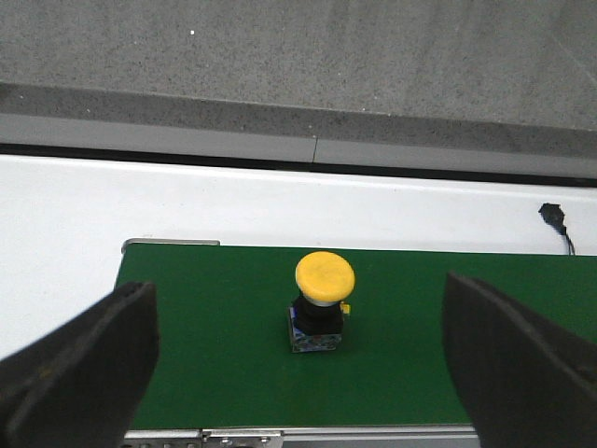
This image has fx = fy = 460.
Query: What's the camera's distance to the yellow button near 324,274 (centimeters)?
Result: ~26.5 centimeters
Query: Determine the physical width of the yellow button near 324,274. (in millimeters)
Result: ~34 millimeters
